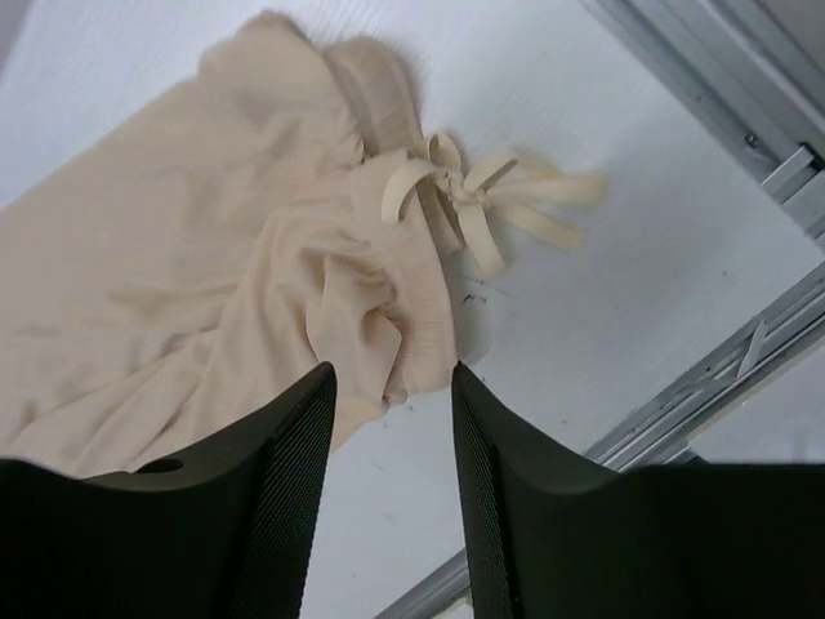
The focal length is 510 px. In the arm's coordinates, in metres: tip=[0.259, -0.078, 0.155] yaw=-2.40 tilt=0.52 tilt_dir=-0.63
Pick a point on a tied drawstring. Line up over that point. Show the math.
Tied drawstring: pixel (473, 194)
Spot straight below the gripper: (427, 263)
Offset right in the image: about 0.021 m
Offset up in the image: about 0.032 m
Image right, in the arm's axes = (cos(yaw), sin(yaw)) = (cos(-2.40), sin(-2.40)) = (-0.737, -0.675)
Image up, in the arm's axes = (-sin(yaw), cos(yaw)) = (0.675, -0.737)
Move = offset right * image right + offset up * image up = 0.021 * (-0.737, -0.675) + 0.032 * (0.675, -0.737) = (0.006, -0.038) m
New position = tip + move = (0.259, -0.078) + (0.006, -0.038) = (0.265, -0.116) m
Distance to move = sqrt(0.006^2 + (-0.038)^2) = 0.038 m
Lined up already (within 0.02 m)? 0.038 >= 0.02, so no
